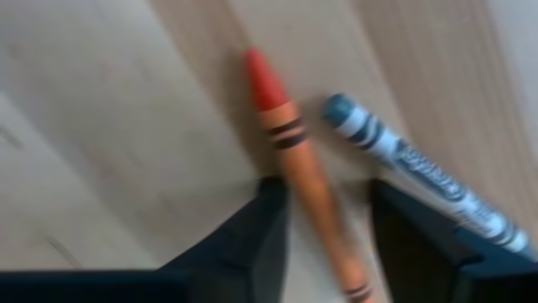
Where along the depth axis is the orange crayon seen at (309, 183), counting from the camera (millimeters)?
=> 99 mm.
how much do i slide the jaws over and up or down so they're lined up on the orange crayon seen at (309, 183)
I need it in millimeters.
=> Left 8 mm; up 8 mm.
